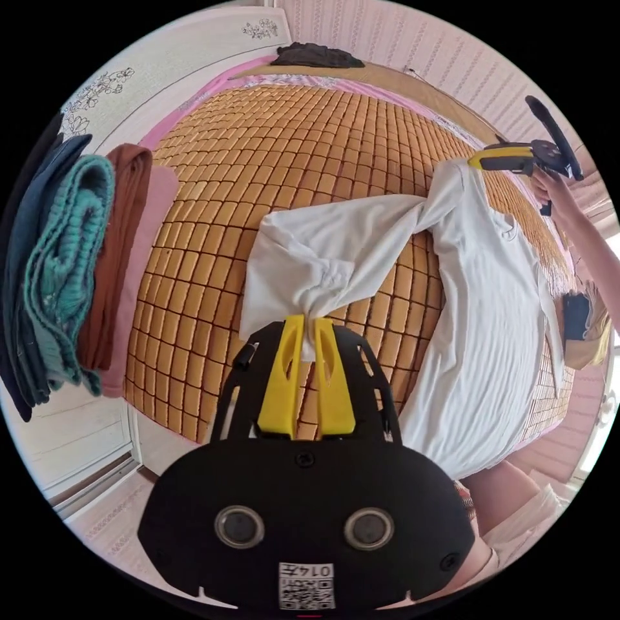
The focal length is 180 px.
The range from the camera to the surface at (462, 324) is 214 millimetres.
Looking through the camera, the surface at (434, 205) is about 216 millimetres away.
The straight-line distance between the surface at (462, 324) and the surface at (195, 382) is 379 millimetres.
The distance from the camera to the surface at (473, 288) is 227 millimetres.
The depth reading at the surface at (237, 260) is 215 millimetres.
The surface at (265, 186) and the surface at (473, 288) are 365 millimetres apart.
